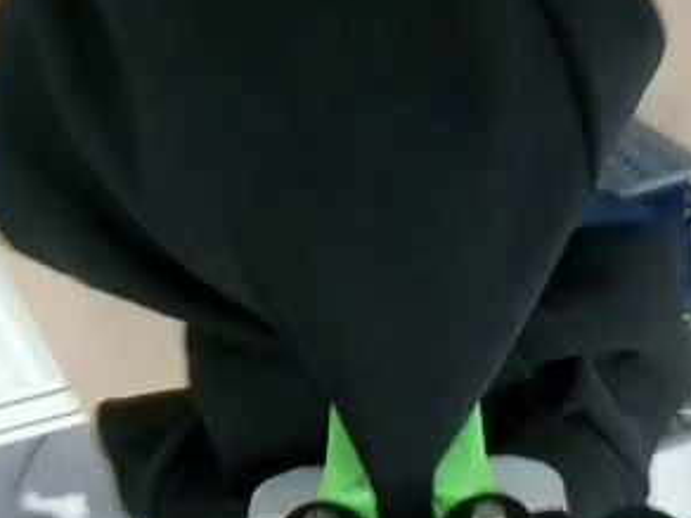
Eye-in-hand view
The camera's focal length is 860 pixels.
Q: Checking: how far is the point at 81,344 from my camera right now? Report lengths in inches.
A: I'd say 24.4 inches.
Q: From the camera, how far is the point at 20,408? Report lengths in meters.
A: I'd say 0.818 meters.
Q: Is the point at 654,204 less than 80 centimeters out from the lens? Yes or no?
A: Yes.
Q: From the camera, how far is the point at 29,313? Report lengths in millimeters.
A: Close to 601 millimeters.
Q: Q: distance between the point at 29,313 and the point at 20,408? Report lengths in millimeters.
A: The distance is about 261 millimeters.
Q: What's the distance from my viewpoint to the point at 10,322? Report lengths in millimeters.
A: It's about 769 millimeters away.
